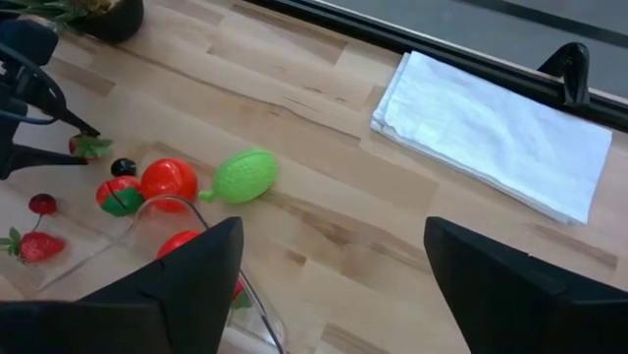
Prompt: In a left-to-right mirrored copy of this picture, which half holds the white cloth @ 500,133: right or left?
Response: left

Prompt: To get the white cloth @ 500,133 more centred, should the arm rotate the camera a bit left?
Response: no

